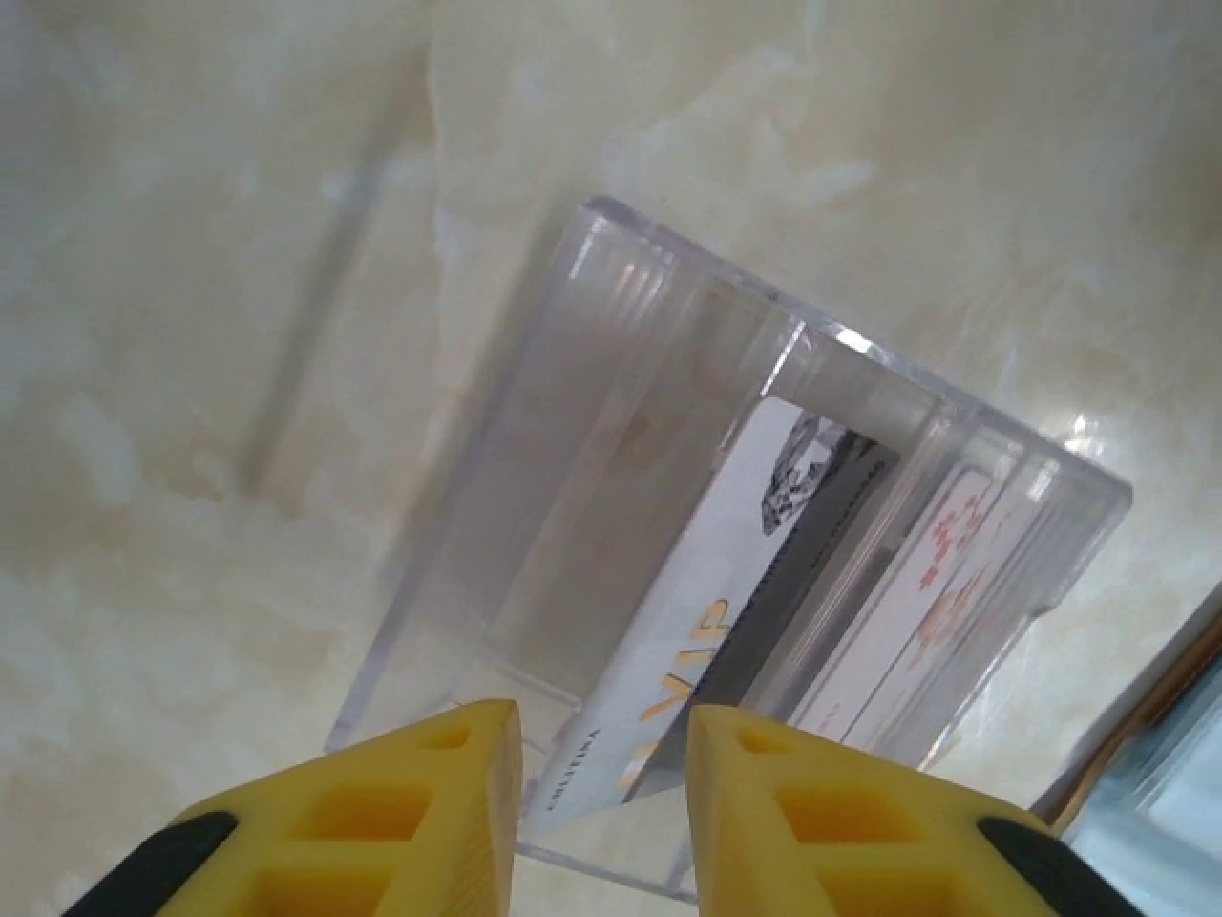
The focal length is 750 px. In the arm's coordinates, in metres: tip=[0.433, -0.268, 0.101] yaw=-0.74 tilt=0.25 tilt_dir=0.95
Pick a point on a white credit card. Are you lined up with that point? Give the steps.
White credit card: at (774, 467)
Where the gripper would land: (610, 645)
Error right in the picture ≈ 0.025 m
Error up in the picture ≈ 0.029 m
Picture right, in the arm's axes = (cos(yaw), sin(yaw)) = (cos(-0.74), sin(-0.74)) = (0.738, -0.674)
Picture up, in the arm's axes = (-sin(yaw), cos(yaw)) = (0.674, 0.738)
Move = error right * picture right + error up * picture up = 0.025 * (0.738, -0.674) + 0.029 * (0.674, 0.738) = (0.038, 0.005) m
New position = tip + move = (0.433, -0.268) + (0.038, 0.005) = (0.471, -0.263) m
Length of the move = sqrt(0.038^2 + 0.005^2) = 0.038 m
Lined up (within 0.02 m)? 0.038 >= 0.02, so no
